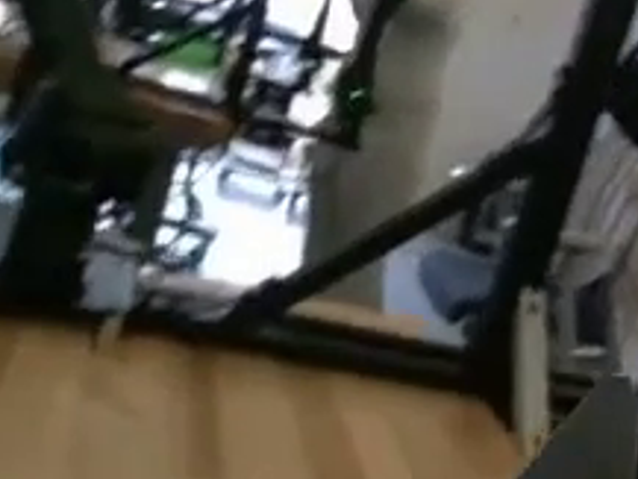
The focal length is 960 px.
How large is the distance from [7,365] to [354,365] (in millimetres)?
274

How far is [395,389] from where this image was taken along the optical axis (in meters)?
0.804

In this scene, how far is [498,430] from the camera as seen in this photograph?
772mm

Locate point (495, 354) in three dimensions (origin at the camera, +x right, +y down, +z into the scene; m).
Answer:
(0.155, 0.101, 0.825)

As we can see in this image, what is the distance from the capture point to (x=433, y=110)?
2.145 m

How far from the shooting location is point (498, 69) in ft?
13.254

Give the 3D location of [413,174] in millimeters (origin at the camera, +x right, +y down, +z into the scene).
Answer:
(218, -146, 2168)

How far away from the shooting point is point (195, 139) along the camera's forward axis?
2037 millimetres

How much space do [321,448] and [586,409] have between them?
0.585m

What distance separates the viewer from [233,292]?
84.0cm

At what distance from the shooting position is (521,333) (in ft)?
2.624

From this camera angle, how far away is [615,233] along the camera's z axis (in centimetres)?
270.7

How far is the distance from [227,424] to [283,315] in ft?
0.648

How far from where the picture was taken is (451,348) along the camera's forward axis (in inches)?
34.77

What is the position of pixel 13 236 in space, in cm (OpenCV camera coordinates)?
(-21.3, -0.2, 75.9)
